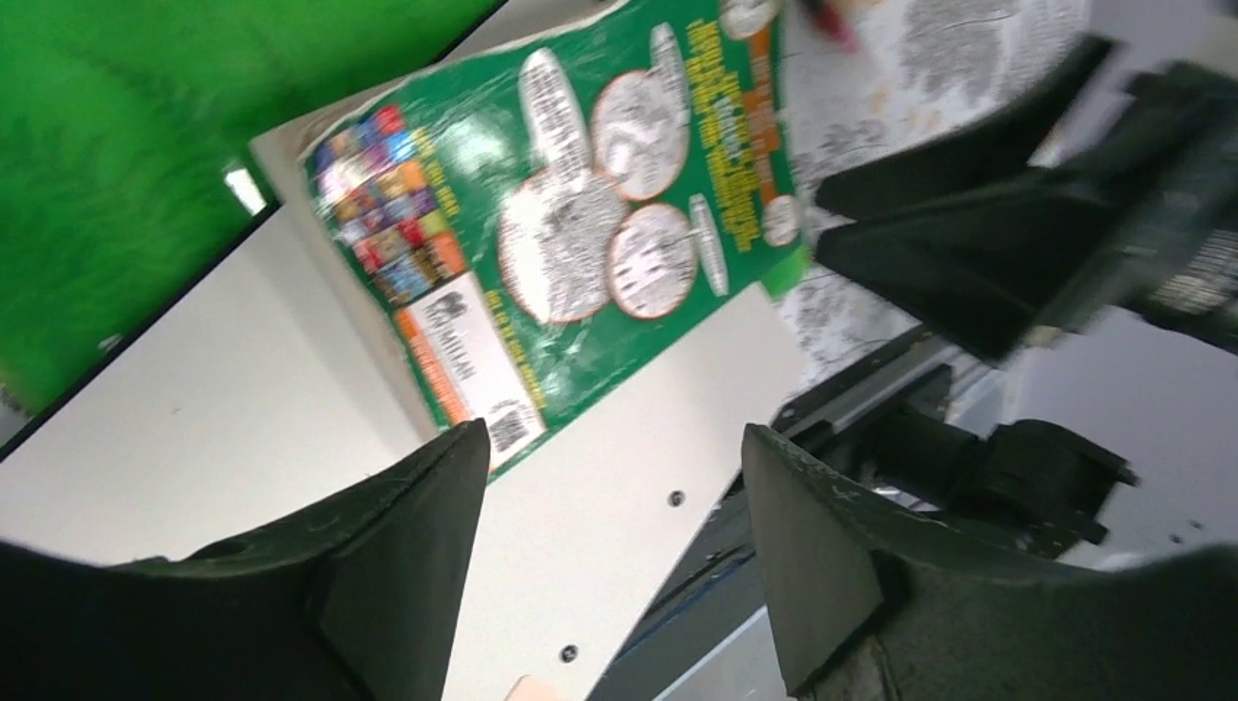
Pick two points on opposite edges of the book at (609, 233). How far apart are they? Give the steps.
Real size ≈ 12.8 cm
Edge pixels: (498, 47), (674, 340)
Size in the image = √((674 − 498)² + (340 − 47)²) = 342 px
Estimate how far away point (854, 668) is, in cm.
8.0
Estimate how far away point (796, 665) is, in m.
0.105
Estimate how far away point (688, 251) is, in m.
0.258
